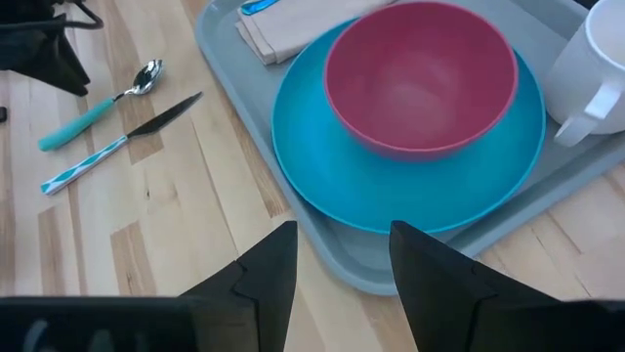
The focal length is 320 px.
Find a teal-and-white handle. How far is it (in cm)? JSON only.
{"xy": [53, 186], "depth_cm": 38.7}
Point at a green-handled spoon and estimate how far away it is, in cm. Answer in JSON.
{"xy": [146, 78], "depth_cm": 42.6}
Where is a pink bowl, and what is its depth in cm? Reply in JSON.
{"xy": [422, 72], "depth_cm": 32.1}
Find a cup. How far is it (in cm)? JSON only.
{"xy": [584, 83], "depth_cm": 25.3}
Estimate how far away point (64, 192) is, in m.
0.392
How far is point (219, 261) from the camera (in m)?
0.323
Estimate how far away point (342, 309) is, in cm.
28.7
